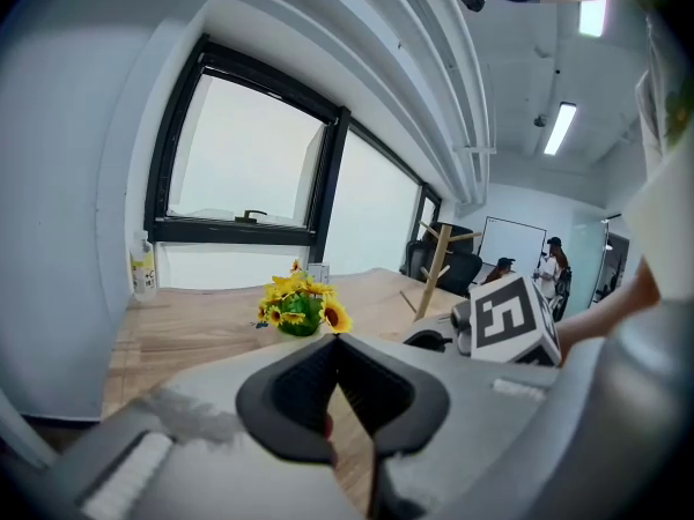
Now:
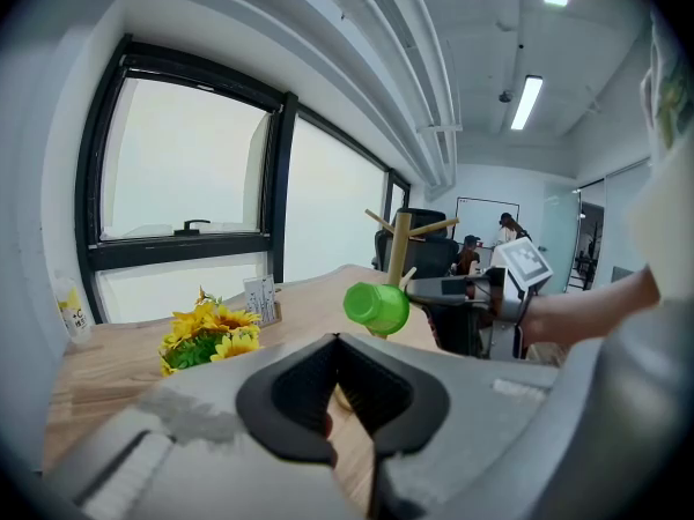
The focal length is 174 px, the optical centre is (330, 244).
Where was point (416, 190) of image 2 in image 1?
[447, 205]
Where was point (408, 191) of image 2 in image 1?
[439, 205]
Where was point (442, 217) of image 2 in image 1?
[470, 234]
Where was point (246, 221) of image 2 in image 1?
[296, 217]
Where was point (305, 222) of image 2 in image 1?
[345, 225]
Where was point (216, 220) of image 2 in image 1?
[271, 213]
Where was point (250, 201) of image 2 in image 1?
[301, 200]
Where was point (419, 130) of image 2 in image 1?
[455, 149]
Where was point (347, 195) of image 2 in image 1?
[383, 205]
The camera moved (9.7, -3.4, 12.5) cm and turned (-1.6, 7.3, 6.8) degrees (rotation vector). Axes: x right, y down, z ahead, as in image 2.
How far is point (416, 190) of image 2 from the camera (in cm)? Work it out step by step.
Same point in image 1: (447, 205)
Lens distortion: too large to triangulate
Estimated depth ≈ 282.4 cm
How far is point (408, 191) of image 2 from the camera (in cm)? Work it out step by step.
Same point in image 1: (439, 205)
Lens distortion: too large to triangulate
Estimated depth ≈ 287.3 cm
